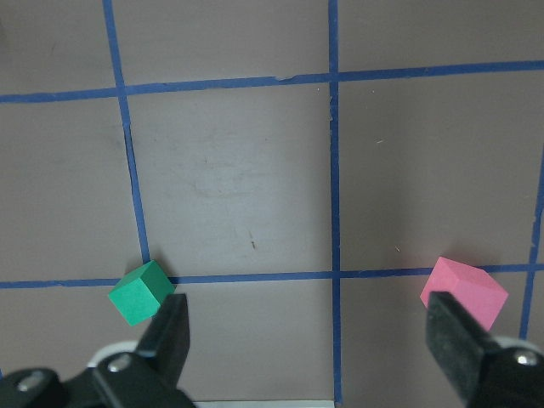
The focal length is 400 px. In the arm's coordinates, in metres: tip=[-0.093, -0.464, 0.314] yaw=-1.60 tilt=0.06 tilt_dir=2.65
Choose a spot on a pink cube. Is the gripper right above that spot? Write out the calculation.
Pink cube: at (474, 289)
Going straight down, the gripper lands at: (301, 167)
Error right in the picture ≈ 0.187 m
Error up in the picture ≈ -0.126 m
Picture right, in the arm's axes = (cos(yaw), sin(yaw)) = (cos(-1.60), sin(-1.60)) = (-0.029, -1.000)
Picture up, in the arm's axes = (-sin(yaw), cos(yaw)) = (1.000, -0.029)
Move = error right × picture right + error up × picture up = 0.187 × (-0.029, -1.000) + (-0.126) × (1.000, -0.029) = (-0.131, -0.183) m
New position = tip + move = (-0.093, -0.464) + (-0.131, -0.183) = (-0.224, -0.647) m
Distance to move = √((-0.131)² + (-0.183)²) = 0.225 m
Lined up (within 0.02 m)? 0.225 ≥ 0.02, so no
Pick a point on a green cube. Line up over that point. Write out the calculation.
Green cube: at (138, 295)
Going straight down, the gripper lands at: (301, 167)
Error right in the picture ≈ -0.187 m
Error up in the picture ≈ -0.137 m
Picture right, in the arm's axes = (cos(yaw), sin(yaw)) = (cos(-1.60), sin(-1.60)) = (-0.029, -1.000)
Picture up, in the arm's axes = (-sin(yaw), cos(yaw)) = (1.000, -0.029)
Move = error right × picture right + error up × picture up = -0.187 × (-0.029, -1.000) + (-0.137) × (1.000, -0.029) = (-0.132, 0.191) m
New position = tip + move = (-0.093, -0.464) + (-0.132, 0.191) = (-0.225, -0.273) m
Distance to move = √((-0.132)² + 0.191²) = 0.232 m
Lined up before moving (within 0.02 m)? 0.232 ≥ 0.02, so no
